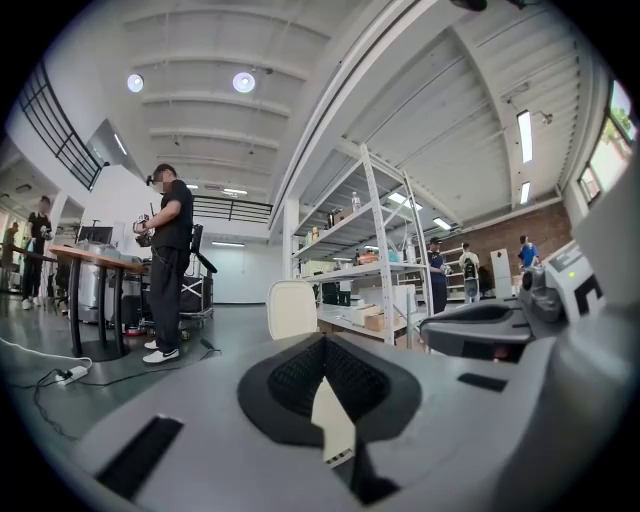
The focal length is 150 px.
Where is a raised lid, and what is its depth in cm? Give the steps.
Position in the image: (291, 309)
Endpoints: (267, 311), (315, 306)
Span in pixels = √((315 - 267)² + (311 - 306)²) = 48 px
Real span ≈ 18.1 cm
Depth = focal length × real span / span in pixels = 150 × 18.1 / 48 = 56.6 cm
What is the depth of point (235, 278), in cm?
397.4
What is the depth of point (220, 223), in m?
3.767
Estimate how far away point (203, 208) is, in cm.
378.3
